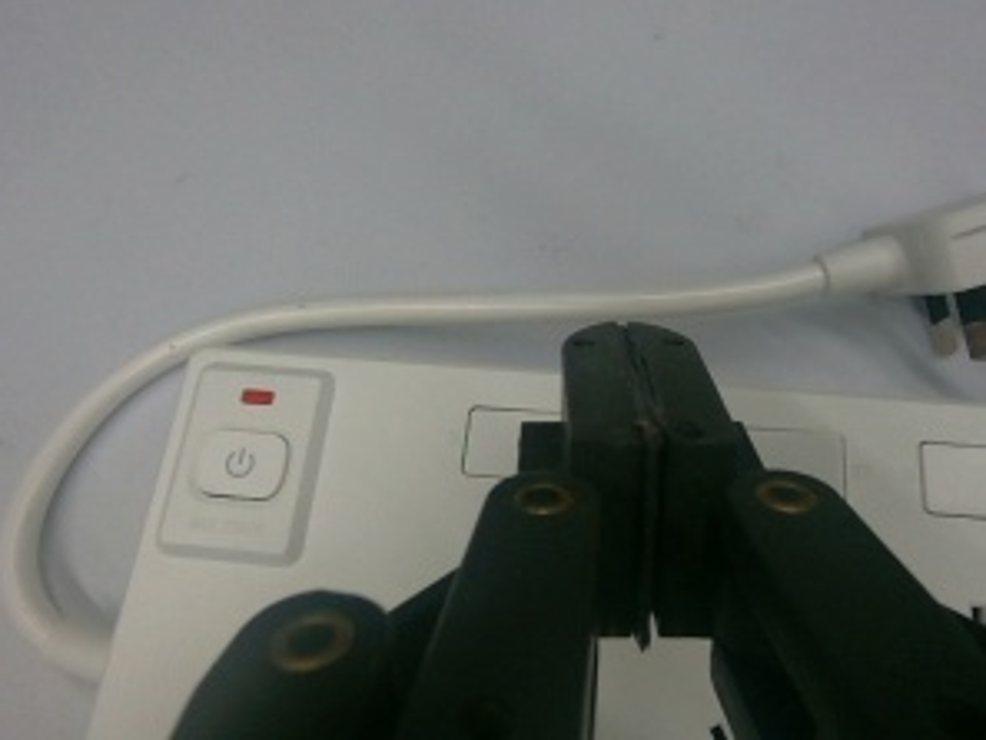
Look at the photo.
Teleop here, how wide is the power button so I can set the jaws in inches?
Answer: 0.7 inches.
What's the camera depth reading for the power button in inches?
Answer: 5.6 inches.
